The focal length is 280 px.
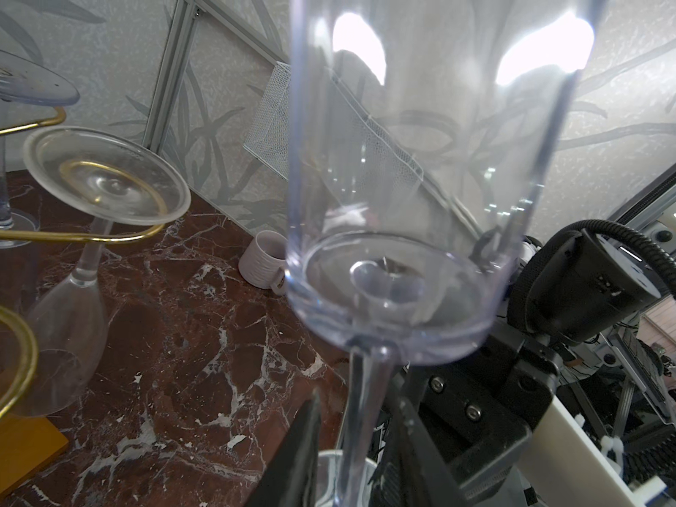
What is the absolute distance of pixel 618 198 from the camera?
0.578 metres

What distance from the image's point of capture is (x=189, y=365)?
45.9 centimetres

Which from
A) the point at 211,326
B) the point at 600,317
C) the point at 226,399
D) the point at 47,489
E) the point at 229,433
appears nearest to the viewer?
the point at 600,317

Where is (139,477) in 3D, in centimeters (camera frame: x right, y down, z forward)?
(-22.8, 24.2, 34.5)

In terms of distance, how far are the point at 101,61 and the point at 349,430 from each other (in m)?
0.788

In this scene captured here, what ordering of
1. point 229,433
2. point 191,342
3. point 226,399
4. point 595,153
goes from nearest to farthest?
point 229,433
point 226,399
point 191,342
point 595,153

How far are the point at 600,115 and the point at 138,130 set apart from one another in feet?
3.471

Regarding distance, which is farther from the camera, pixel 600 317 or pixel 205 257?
pixel 205 257

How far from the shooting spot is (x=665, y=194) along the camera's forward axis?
527 mm

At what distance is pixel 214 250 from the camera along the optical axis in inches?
25.82

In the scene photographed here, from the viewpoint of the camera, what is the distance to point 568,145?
0.565 metres

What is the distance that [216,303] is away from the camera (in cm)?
56.2

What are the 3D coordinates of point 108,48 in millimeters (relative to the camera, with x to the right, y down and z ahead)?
(-443, -373, 583)

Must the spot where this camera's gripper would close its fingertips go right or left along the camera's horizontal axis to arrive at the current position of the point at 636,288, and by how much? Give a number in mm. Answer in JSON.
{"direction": "right", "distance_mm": 160}

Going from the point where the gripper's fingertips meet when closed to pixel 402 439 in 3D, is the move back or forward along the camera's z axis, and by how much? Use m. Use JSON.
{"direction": "back", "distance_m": 0.021}

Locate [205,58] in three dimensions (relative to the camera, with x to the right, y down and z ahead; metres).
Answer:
(-0.311, -0.434, 0.694)

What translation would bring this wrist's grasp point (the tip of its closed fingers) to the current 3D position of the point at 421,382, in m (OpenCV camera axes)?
(0.037, 0.014, 0.052)

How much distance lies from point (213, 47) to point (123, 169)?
672 mm

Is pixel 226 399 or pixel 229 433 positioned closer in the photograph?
pixel 229 433

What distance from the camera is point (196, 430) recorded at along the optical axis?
40.4cm

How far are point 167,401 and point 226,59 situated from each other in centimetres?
67.5

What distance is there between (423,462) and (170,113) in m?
0.924

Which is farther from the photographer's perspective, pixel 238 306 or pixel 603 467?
pixel 238 306

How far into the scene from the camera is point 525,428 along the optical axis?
130mm

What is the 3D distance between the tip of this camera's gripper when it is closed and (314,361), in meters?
0.525

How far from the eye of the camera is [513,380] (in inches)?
5.41
